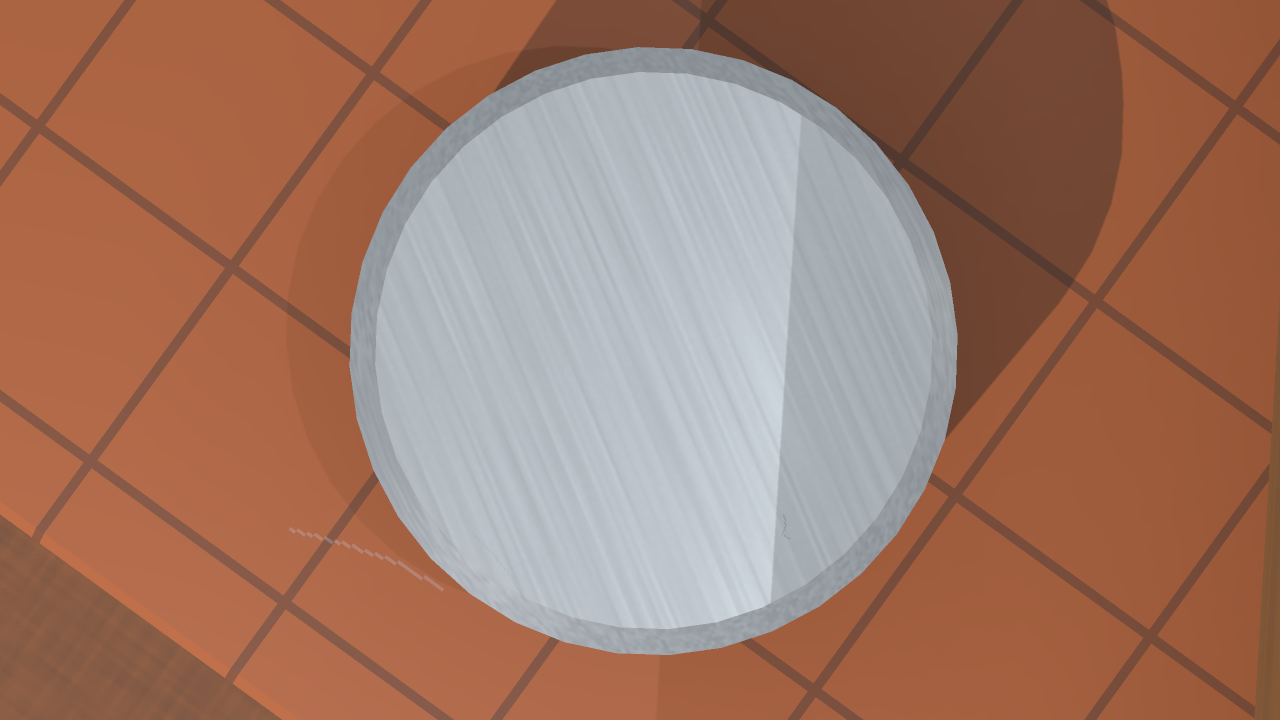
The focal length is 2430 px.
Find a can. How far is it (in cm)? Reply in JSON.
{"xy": [653, 351], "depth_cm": 33.6}
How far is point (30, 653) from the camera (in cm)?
124.3
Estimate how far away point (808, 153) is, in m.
0.336
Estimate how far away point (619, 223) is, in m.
0.336
